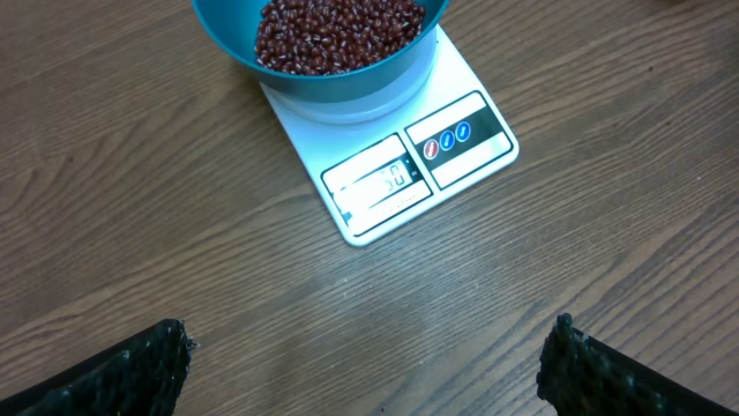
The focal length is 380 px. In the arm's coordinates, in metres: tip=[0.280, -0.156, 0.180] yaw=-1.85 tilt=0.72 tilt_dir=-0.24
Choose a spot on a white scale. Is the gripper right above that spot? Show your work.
White scale: pixel (396, 148)
Spot straight below the gripper: (377, 323)
Offset right in the image ≈ 0.015 m
Offset up in the image ≈ 0.127 m
Image right, in the arm's axes = (cos(yaw), sin(yaw)) = (cos(-1.85), sin(-1.85)) = (-0.276, -0.961)
Image up, in the arm's axes = (-sin(yaw), cos(yaw)) = (0.961, -0.276)
Move = offset right · image right + offset up · image up = 0.015 · (-0.276, -0.961) + 0.127 · (0.961, -0.276) = (0.118, -0.049) m
New position = tip + move = (0.280, -0.156) + (0.118, -0.049) = (0.398, -0.205) m
Distance to move = √(0.118² + (-0.049)²) = 0.128 m
Lined up (within 0.02 m)? 0.128 ≥ 0.02, so no
